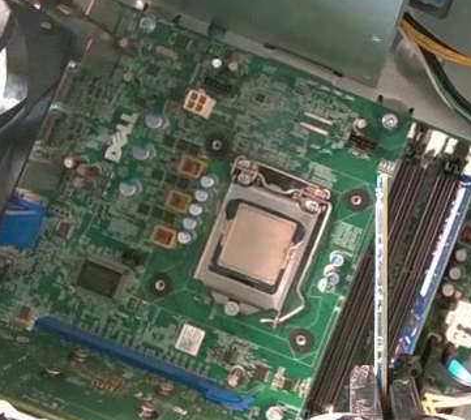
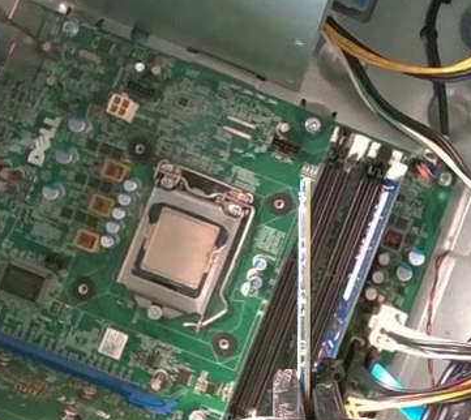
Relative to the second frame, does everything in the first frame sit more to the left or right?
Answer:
Right
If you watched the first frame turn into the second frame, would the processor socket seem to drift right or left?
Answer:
Left
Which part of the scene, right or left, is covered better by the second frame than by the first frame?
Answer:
Right
